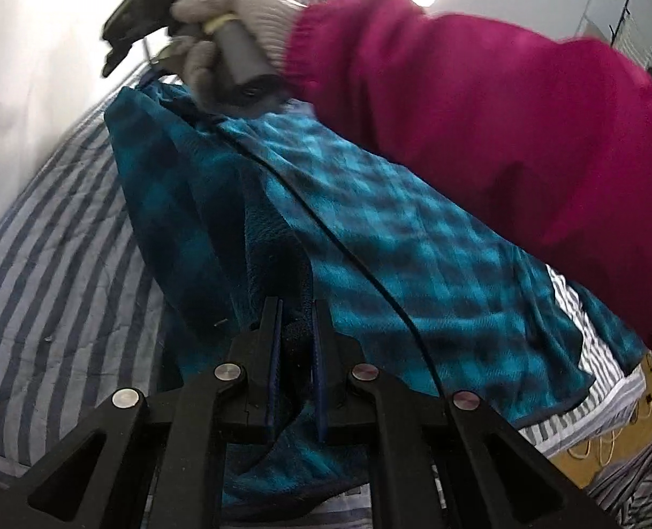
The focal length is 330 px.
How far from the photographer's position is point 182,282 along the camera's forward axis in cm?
21.9

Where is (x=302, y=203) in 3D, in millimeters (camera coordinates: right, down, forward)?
(-24, -63, 335)

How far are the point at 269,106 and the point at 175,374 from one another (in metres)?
0.183

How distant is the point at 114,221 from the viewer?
245 millimetres

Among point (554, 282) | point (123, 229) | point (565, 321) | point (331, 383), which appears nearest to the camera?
point (331, 383)

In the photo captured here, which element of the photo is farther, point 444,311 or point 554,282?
point 554,282

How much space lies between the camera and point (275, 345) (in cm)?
9.2

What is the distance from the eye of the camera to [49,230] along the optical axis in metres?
0.210

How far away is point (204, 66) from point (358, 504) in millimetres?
301

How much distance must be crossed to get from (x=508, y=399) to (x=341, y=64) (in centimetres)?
30.3

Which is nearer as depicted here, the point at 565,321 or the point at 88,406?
the point at 88,406

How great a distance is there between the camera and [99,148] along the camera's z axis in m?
0.292

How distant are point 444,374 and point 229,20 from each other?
1.019 feet

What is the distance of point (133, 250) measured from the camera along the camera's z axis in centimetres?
23.7

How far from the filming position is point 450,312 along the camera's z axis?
0.306 m

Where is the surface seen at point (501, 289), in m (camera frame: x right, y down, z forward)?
(0.217, 0.035, 0.364)

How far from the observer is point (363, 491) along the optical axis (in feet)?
0.592

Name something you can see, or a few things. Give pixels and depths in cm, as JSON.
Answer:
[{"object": "blue-and-white striped sheet", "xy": [42, 272], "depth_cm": 18.8}, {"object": "teal-and-black checked fleece garment", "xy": [400, 235], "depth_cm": 35.9}]
